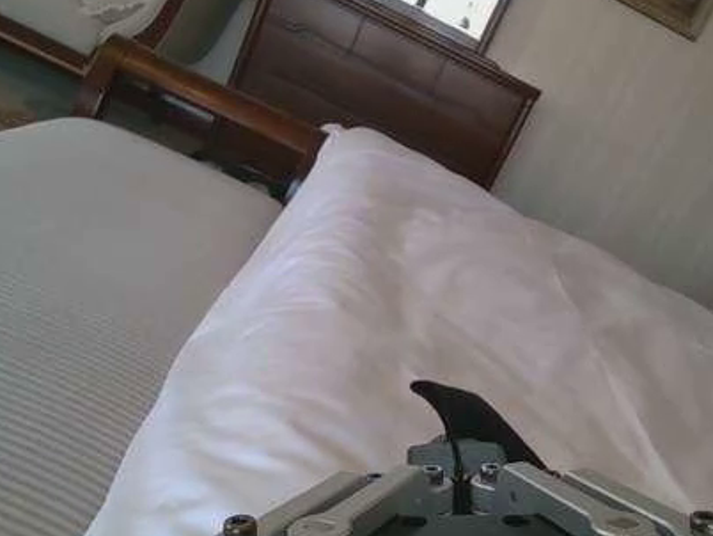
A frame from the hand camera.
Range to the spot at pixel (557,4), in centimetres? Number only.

311.2

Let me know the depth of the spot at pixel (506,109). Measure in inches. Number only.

110.3

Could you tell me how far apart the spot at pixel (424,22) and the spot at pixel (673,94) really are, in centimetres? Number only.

120.8

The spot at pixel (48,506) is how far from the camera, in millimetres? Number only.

488

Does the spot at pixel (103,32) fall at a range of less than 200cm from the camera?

Nope

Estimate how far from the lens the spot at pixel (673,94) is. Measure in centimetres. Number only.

319.2

